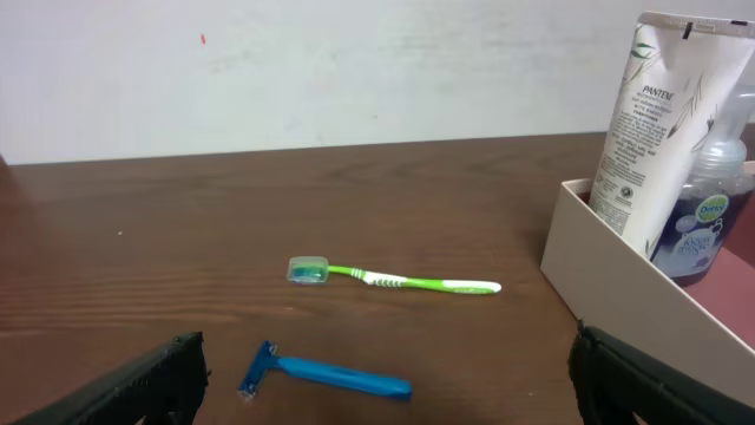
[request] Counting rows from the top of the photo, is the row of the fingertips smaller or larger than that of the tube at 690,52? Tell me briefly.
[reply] The row number is larger for the fingertips.
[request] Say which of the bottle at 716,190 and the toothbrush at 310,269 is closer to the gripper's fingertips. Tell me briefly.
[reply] It would be the toothbrush.
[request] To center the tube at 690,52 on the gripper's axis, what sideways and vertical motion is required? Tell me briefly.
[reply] It's 6.8 inches right and 2.4 inches up.
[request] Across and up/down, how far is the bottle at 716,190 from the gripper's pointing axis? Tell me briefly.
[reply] You'd move 9.4 inches right and 1.2 inches down.
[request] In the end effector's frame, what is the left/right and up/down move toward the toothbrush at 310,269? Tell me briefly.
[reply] Go 2.4 inches left and 5.0 inches down.
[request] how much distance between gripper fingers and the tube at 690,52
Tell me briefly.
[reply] roughly 9.5 inches
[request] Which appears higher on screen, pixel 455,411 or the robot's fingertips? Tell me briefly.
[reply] The robot's fingertips are higher in the image.
